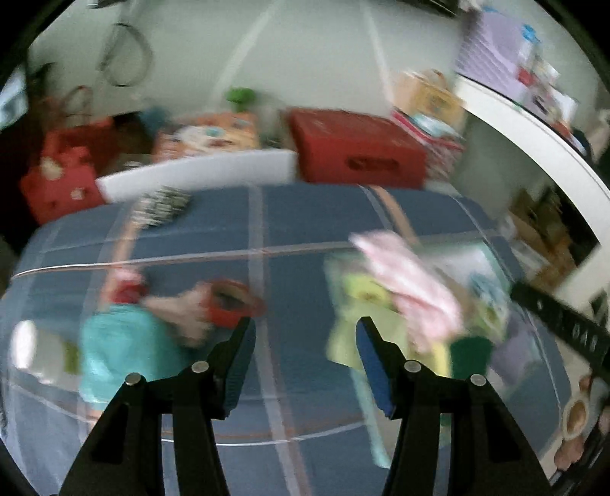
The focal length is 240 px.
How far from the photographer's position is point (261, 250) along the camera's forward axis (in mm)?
295

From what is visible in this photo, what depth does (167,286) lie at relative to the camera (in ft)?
0.808

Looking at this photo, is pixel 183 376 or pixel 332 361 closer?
pixel 183 376

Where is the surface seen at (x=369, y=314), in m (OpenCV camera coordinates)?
(0.064, 0.051, 0.218)

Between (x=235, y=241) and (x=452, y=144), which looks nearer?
(x=235, y=241)

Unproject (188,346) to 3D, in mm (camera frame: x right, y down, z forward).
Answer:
(-111, 81, 196)

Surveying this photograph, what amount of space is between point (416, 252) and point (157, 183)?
1.514ft

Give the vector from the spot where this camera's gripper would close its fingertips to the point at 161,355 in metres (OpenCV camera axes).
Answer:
(-0.102, 0.032, 0.005)

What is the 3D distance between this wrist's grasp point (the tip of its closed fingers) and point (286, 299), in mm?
128

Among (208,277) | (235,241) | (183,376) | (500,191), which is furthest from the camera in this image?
(500,191)

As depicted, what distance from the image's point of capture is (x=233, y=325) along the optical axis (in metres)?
0.215

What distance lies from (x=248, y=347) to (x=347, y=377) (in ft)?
0.495

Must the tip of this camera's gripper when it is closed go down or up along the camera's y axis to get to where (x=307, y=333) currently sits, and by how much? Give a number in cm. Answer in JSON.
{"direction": "down", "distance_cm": 3.9}

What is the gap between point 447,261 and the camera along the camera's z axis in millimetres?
316

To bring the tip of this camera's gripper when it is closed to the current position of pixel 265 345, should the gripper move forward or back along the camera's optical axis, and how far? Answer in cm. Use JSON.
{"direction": "forward", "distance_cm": 9.2}

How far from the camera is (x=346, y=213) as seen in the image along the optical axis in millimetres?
361

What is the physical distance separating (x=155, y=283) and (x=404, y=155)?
581mm

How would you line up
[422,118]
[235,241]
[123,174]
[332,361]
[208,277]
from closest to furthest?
1. [332,361]
2. [208,277]
3. [235,241]
4. [123,174]
5. [422,118]

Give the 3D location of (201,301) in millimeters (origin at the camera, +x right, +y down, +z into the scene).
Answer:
(-105, 41, 223)

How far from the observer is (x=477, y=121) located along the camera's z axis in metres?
0.662

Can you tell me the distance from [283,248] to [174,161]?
273 mm

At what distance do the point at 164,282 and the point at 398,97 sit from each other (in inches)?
31.01

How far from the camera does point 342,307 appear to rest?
0.225 metres

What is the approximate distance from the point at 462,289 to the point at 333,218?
0.714 ft

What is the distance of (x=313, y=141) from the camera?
442mm

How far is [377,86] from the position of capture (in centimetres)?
55.9

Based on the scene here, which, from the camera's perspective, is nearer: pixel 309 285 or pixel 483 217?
pixel 309 285
